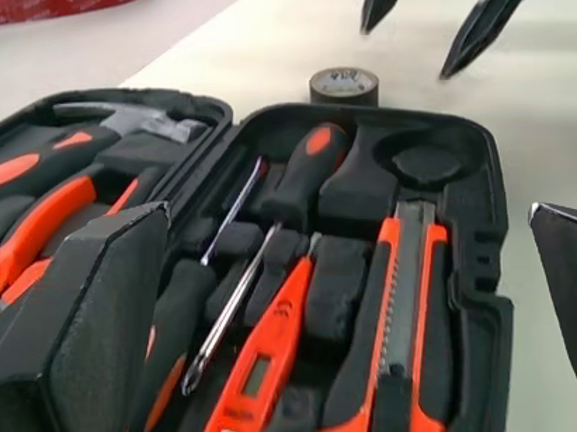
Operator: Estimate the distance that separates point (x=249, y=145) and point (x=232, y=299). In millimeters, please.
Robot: 123 mm
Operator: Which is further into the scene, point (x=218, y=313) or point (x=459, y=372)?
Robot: Point (x=218, y=313)
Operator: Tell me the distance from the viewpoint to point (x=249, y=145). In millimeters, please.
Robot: 309 mm
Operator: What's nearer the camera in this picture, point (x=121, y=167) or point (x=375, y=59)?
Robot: Point (x=121, y=167)
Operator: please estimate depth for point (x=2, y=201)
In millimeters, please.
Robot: 267 mm
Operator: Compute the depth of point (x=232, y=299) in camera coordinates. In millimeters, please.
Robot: 208 mm
